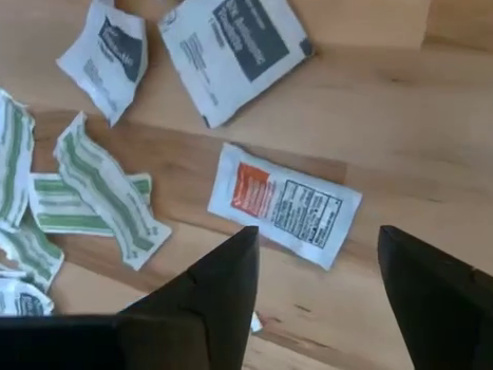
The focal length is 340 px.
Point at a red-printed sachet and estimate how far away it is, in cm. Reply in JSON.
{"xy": [284, 204], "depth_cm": 14.1}
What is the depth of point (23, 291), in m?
0.209
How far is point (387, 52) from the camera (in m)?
0.123
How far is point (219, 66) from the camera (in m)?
0.143
